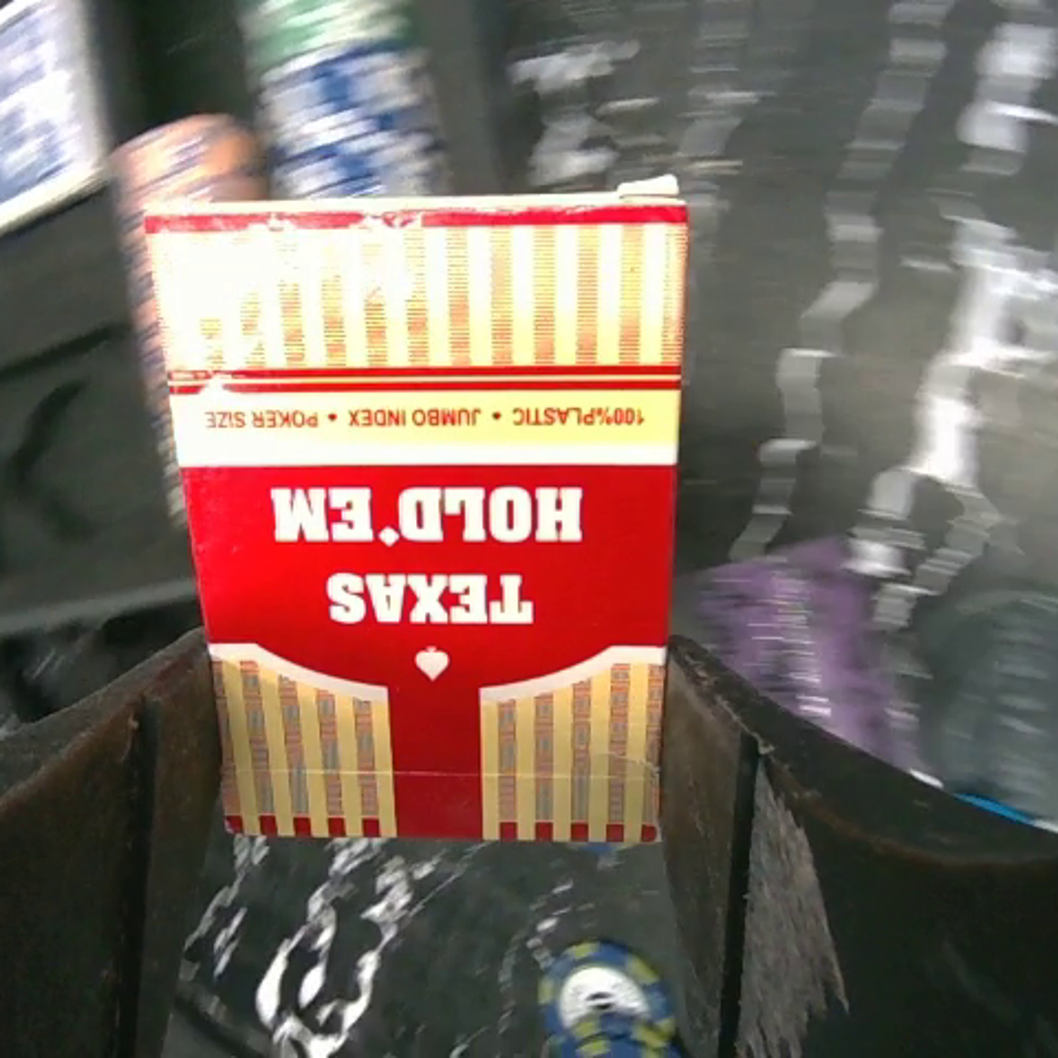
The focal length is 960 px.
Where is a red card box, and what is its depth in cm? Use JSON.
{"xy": [426, 347], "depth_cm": 11.4}
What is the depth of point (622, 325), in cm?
11.4
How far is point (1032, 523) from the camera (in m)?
0.229
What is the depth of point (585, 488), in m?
0.121
